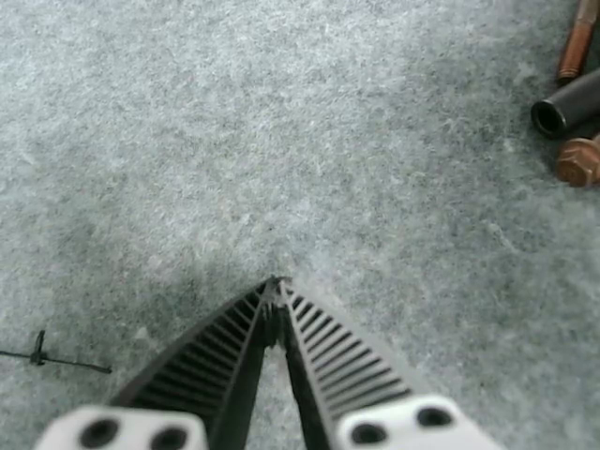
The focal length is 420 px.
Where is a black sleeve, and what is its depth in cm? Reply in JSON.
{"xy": [571, 108], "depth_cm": 16.4}
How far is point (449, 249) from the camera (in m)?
0.165
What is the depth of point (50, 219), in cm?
20.0
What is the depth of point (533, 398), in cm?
14.3
